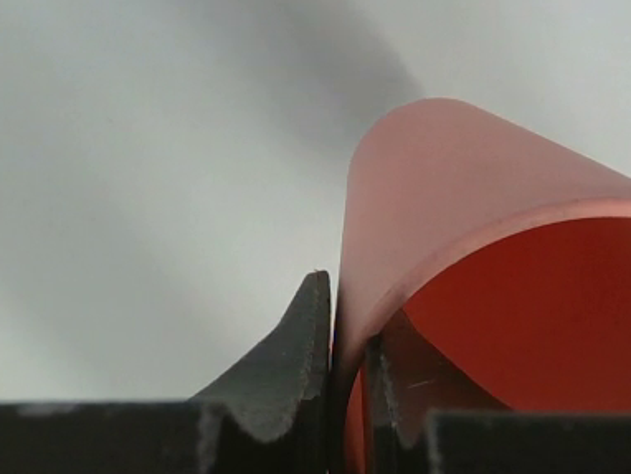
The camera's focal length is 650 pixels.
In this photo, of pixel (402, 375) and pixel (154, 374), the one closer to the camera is pixel (402, 375).
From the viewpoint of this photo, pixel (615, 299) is 6.2 inches away.
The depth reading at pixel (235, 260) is 12.1 inches.
